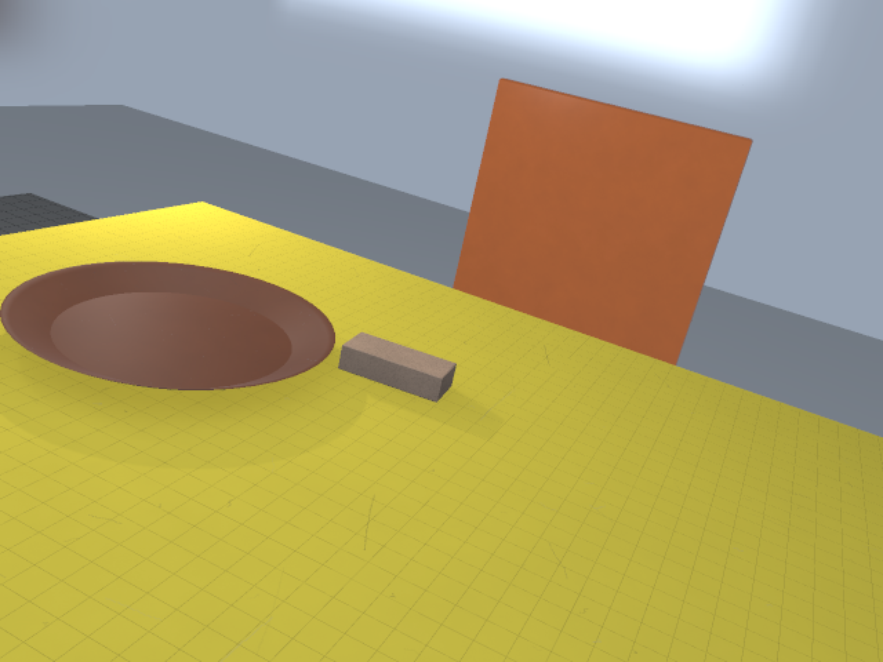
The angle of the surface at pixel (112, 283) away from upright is 62 degrees.
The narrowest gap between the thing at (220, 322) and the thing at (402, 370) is 0.7 centimeters.
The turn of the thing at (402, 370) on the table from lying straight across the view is 19 degrees.
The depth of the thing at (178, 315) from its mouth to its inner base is 1.9 centimeters.
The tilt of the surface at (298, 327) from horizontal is 27 degrees.
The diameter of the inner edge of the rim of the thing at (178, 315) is 27.1 centimeters.
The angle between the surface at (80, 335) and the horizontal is 0 degrees.
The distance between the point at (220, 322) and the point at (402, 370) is 18.5 centimeters.
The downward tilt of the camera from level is 21 degrees.
